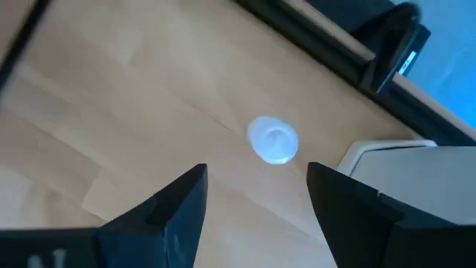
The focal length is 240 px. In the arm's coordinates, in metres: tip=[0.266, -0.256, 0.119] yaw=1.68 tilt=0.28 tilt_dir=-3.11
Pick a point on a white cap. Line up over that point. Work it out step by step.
White cap: pixel (273, 138)
Going straight down, the gripper lands at: (245, 139)
Error right in the picture ≈ 0.027 m
Error up in the picture ≈ 0.001 m
Picture right, in the arm's axes = (cos(yaw), sin(yaw)) = (cos(1.68), sin(1.68)) = (-0.109, 0.994)
Picture up, in the arm's axes = (-sin(yaw), cos(yaw)) = (-0.994, -0.109)
Move = error right × picture right + error up × picture up = 0.027 × (-0.109, 0.994) + 0.001 × (-0.994, -0.109) = (-0.004, 0.027) m
Goal = tip + move = (0.266, -0.256) + (-0.004, 0.027) = (0.262, -0.229) m
Distance to move = √((-0.004)² + 0.027²) = 0.027 m
Lined up before the move (within 0.02 m)? 0.027 ≥ 0.02, so no
